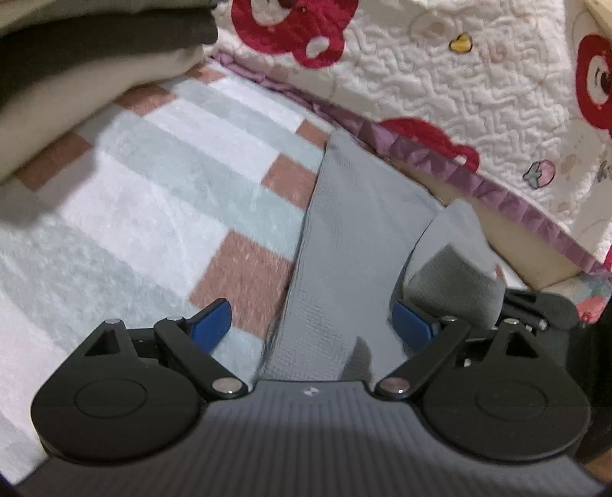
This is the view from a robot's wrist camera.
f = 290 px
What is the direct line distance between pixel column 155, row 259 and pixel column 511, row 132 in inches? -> 20.8 inches
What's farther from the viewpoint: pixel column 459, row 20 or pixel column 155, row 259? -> Pixel column 459, row 20
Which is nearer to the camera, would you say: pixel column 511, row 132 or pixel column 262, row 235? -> Pixel column 262, row 235
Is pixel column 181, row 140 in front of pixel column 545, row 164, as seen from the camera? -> Yes
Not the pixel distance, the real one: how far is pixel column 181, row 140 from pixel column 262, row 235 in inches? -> 4.7 inches
